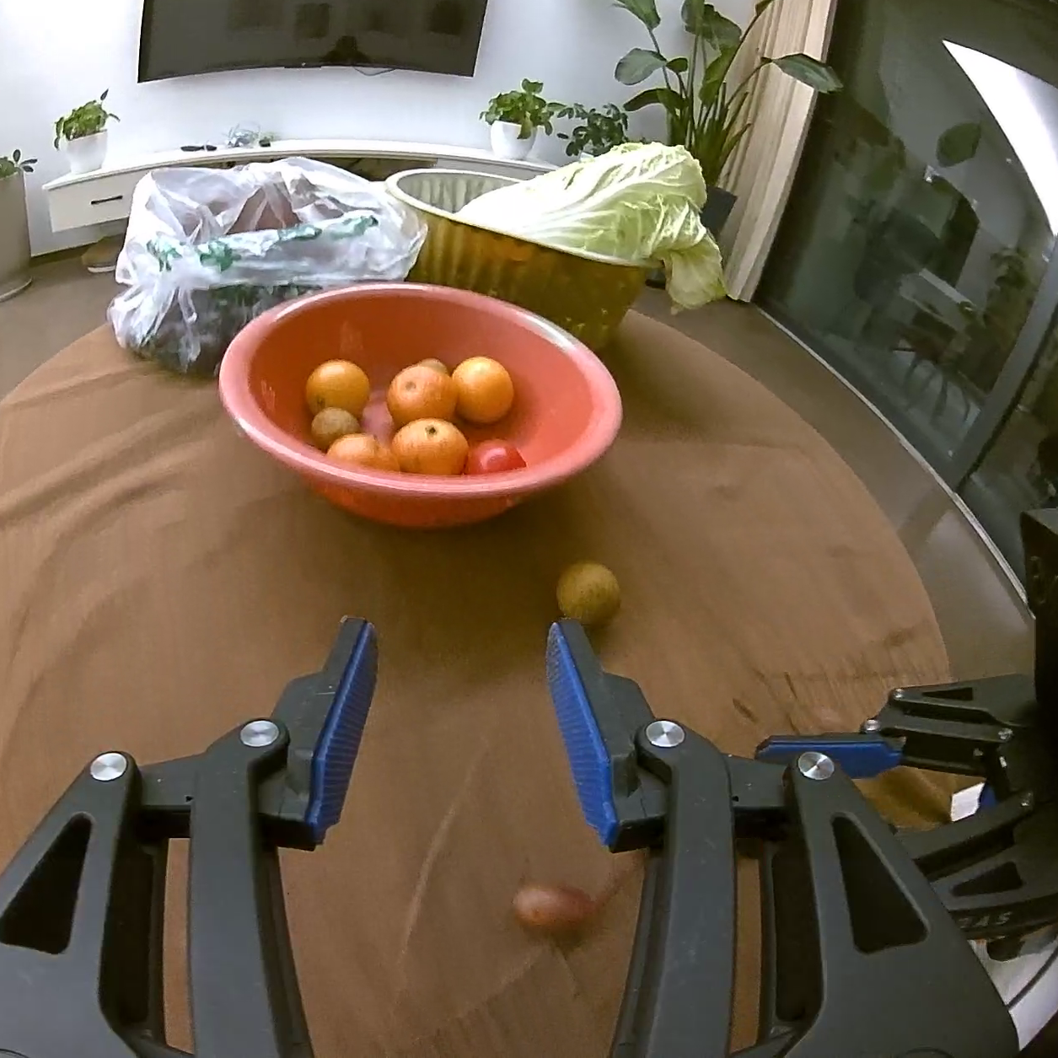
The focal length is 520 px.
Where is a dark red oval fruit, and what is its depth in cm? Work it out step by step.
Location: (497, 454)
Edges: (467, 460), (518, 452)
Span in the image = sqrt((518 - 467)^2 + (460 - 452)^2) = 52 px
Actual span ≈ 2.7 cm
Distance = focal length * actual span / span in the image = 520 * 2.7 / 52 = 27.0 cm
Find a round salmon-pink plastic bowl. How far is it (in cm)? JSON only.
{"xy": [562, 424], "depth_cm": 30.0}
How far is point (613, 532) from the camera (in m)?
0.295
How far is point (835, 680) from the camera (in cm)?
23.3
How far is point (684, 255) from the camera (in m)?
0.364
